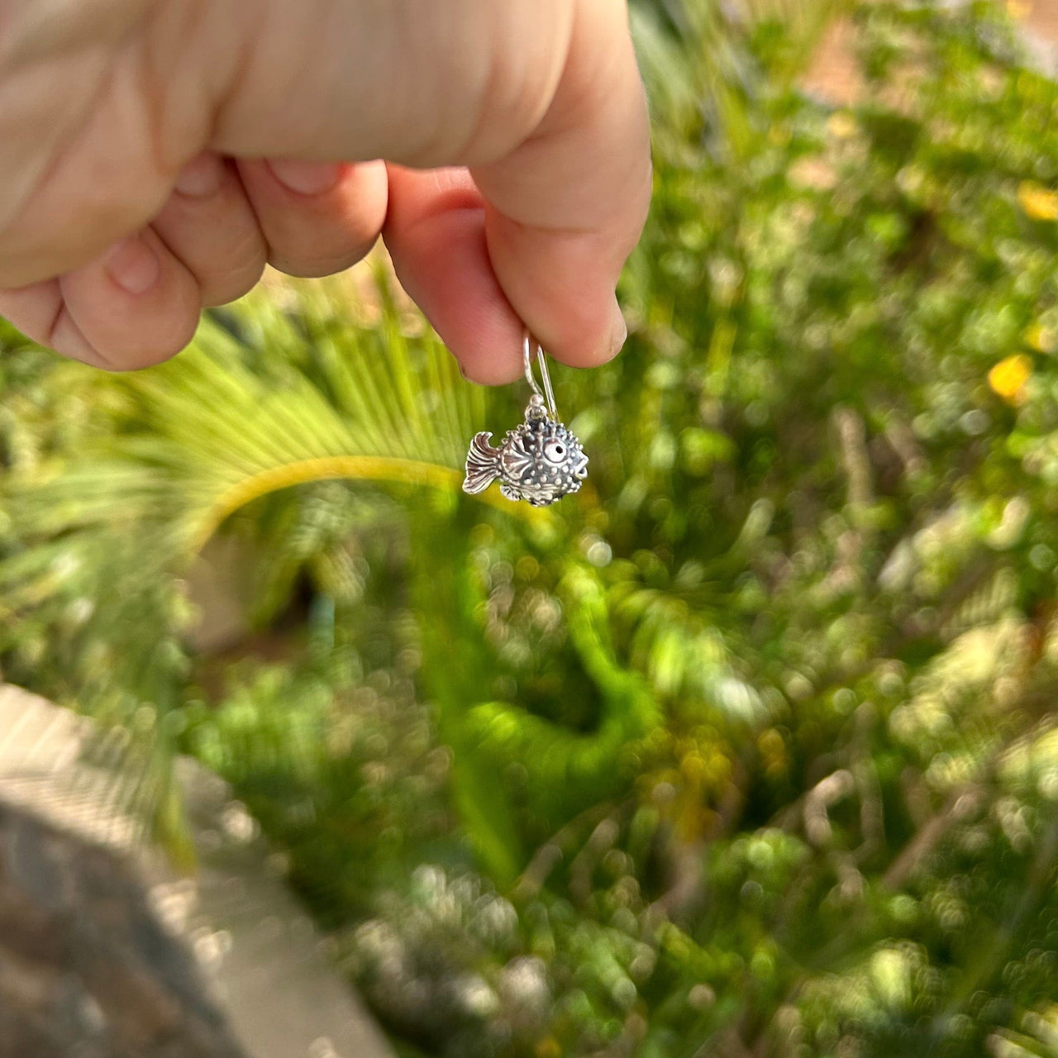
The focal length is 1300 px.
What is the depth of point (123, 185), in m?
0.137
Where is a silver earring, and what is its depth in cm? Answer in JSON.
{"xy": [529, 449], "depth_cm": 17.3}
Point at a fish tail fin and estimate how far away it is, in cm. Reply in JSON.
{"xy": [480, 464], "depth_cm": 17.8}
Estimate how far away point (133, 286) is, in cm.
16.3
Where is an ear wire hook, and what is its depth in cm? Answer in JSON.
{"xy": [543, 373], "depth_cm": 17.1}
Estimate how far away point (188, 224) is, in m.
0.164
